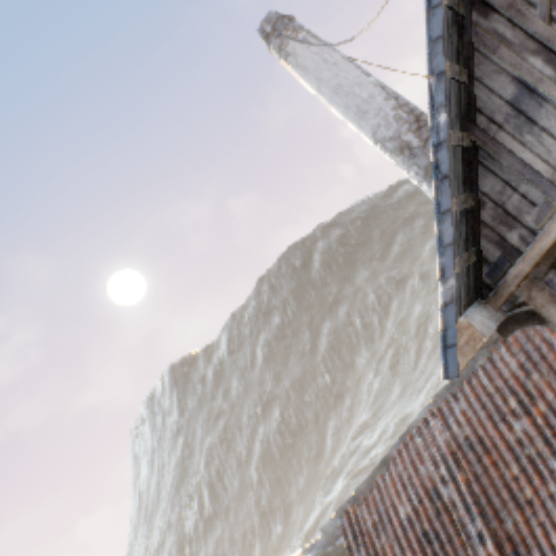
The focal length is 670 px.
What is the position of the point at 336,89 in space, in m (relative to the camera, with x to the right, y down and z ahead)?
(1.05, -3.16, 10.91)

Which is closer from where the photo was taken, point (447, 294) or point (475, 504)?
point (447, 294)

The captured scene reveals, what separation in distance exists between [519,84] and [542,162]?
62 cm

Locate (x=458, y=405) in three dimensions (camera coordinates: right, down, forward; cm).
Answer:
(303, 207, 1085)

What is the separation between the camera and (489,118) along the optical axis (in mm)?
4912

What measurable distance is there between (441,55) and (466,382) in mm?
7503

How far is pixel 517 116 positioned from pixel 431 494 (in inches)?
303

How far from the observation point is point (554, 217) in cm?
475

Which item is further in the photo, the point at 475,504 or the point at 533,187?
the point at 475,504

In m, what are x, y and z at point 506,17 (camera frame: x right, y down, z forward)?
(1.75, -1.98, 4.71)

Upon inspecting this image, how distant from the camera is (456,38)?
15.3 ft

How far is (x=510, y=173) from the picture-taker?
491 cm

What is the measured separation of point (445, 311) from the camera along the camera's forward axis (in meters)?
4.70

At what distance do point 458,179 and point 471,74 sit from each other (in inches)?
34.7

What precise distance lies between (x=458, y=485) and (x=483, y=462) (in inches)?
20.7

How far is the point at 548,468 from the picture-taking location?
9.20 m

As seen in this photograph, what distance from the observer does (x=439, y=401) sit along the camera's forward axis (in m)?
11.2

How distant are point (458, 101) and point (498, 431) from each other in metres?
6.81

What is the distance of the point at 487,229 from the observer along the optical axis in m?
5.08

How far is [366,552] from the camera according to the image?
11.7 metres
